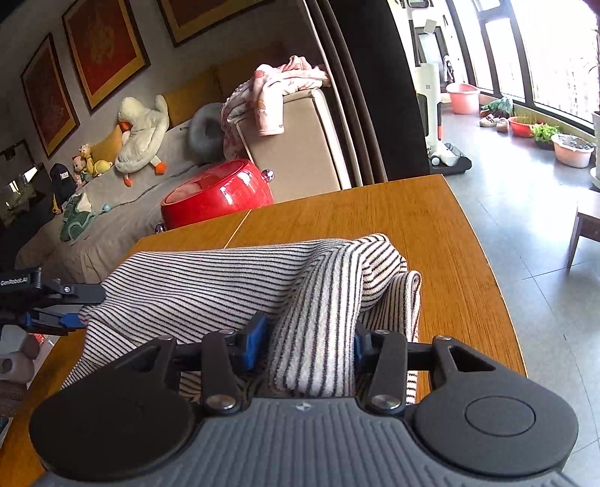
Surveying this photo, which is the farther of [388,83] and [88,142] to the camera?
[88,142]

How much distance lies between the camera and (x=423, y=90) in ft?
4.11

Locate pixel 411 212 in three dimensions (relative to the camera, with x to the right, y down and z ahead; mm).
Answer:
(109, -43, 268)

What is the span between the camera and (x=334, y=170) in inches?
30.34

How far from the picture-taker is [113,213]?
1431mm

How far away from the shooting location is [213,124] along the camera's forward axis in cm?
124.6

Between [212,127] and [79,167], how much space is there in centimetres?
154.0

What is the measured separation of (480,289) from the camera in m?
0.17

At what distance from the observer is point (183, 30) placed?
1.16m

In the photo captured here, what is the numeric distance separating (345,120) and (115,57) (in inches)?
69.92

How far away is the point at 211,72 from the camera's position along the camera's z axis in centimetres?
129.0

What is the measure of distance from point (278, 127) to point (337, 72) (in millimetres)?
328

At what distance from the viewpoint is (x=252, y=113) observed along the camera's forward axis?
0.70 meters

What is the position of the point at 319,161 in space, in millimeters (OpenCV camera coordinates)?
(44, -259, 755)

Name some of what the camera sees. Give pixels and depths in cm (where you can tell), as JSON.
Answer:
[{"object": "striped garment", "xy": [210, 289], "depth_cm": 17.3}, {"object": "pink garment", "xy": [278, 90], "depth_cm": 65.5}, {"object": "wooden table", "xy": [431, 225], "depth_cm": 24.0}, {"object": "grey sofa", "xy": [112, 214]}]

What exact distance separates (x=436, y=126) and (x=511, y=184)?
54.1 cm

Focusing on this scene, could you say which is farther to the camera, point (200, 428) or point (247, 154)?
point (247, 154)

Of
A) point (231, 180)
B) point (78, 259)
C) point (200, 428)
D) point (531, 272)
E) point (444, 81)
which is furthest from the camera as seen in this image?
point (444, 81)
